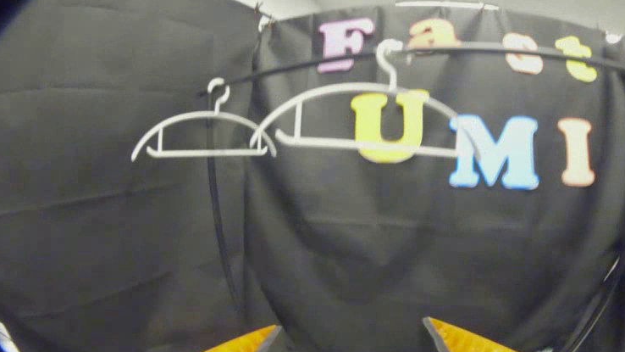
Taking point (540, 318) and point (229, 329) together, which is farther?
point (229, 329)

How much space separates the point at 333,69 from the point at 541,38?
0.905 metres

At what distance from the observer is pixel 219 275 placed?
1.096m

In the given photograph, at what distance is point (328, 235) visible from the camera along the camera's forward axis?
1.070 m

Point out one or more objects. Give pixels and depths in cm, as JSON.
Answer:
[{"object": "dark rail", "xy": [483, 48], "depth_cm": 29.2}]

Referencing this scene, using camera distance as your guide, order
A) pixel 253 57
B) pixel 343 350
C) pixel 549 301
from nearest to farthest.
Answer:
pixel 549 301, pixel 343 350, pixel 253 57

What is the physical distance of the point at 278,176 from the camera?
116.2cm

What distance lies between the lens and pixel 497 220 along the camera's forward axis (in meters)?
0.802

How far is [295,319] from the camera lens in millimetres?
1130

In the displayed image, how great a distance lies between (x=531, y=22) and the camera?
2.047 feet

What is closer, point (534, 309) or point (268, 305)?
point (534, 309)

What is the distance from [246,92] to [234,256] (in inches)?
34.65

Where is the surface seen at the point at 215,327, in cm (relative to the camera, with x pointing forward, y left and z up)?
(101.4, 47.7, -77.3)

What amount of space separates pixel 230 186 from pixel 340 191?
0.490 meters

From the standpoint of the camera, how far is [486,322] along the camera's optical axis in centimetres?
78.8

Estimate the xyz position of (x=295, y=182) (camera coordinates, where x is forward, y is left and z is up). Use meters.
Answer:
(1.130, 0.070, -0.032)

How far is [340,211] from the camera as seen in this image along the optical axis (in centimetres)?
105.5

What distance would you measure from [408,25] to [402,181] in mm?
777
